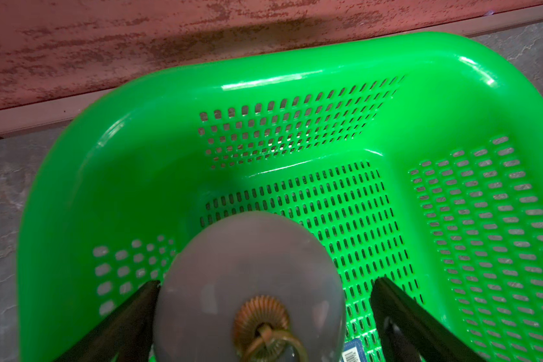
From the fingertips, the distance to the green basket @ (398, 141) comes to 16.5 cm.
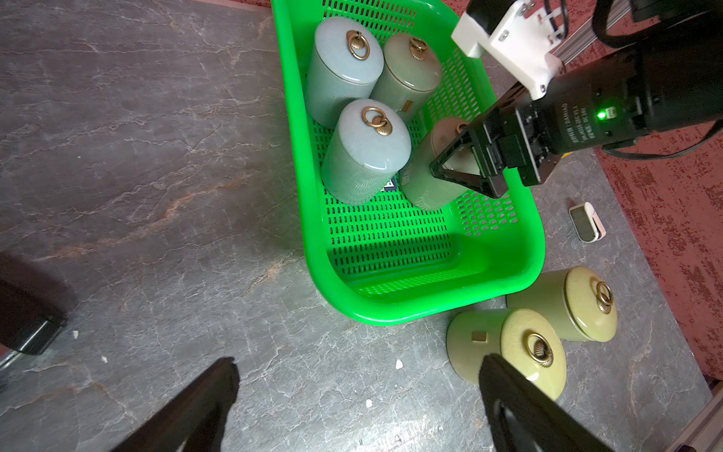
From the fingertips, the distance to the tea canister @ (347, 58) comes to 26.9 cm.
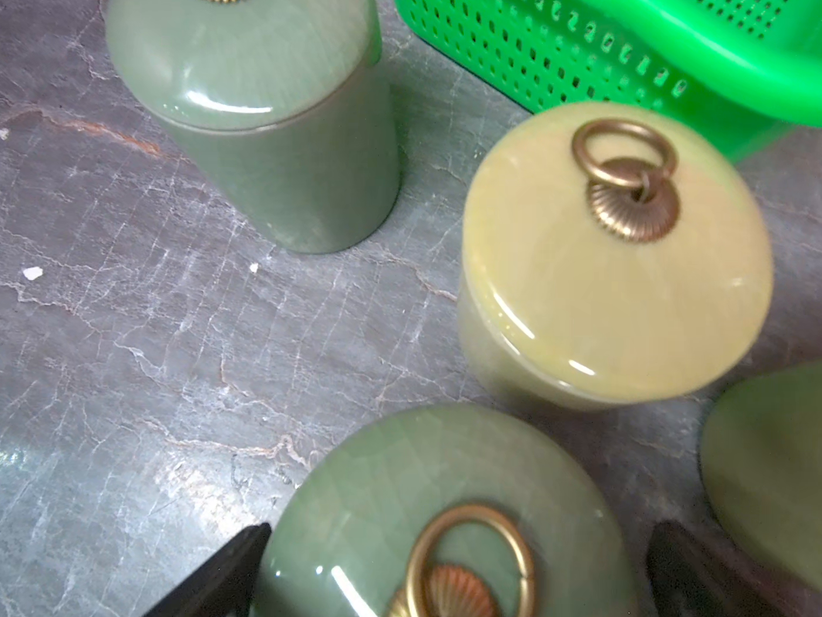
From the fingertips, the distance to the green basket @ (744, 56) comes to 13.8 cm.
